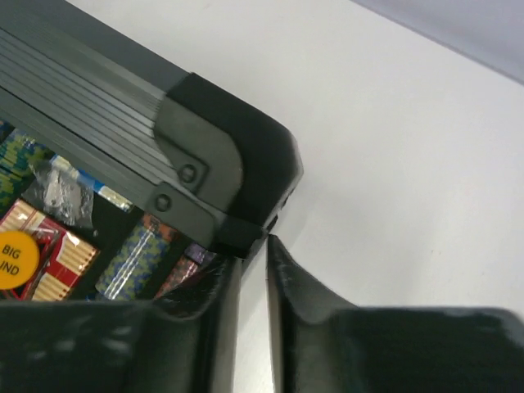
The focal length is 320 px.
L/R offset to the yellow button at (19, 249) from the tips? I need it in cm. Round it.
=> 20 cm to the left
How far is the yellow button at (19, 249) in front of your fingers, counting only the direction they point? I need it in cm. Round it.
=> approximately 6 cm
